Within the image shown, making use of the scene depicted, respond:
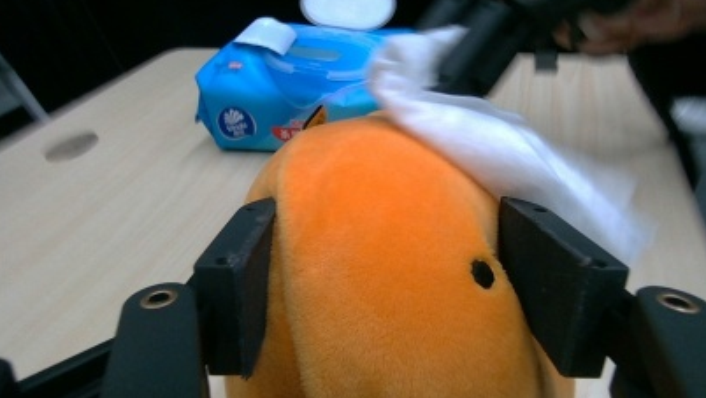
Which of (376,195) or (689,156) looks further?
(689,156)

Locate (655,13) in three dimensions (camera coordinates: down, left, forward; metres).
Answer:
(-0.079, -0.129, 0.159)

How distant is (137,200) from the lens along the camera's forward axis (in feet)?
0.974

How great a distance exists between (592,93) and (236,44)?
309 millimetres

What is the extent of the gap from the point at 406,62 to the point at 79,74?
182.5 cm

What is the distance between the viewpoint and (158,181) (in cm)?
31.2

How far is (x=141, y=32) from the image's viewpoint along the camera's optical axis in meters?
1.226

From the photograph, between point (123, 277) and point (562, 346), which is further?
point (123, 277)

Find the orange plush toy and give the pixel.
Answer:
[380,277]

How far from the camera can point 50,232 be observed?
28.2 centimetres

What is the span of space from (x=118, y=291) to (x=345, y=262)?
218mm

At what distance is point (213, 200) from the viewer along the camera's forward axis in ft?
0.935

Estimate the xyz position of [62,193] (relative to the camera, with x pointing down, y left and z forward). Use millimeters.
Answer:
(-4, 244, 317)

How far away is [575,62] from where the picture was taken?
0.379m

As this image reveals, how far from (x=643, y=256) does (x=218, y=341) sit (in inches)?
8.97

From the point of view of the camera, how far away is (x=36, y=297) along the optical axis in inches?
9.28

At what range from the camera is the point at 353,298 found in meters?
0.067

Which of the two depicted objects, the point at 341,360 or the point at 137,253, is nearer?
the point at 341,360
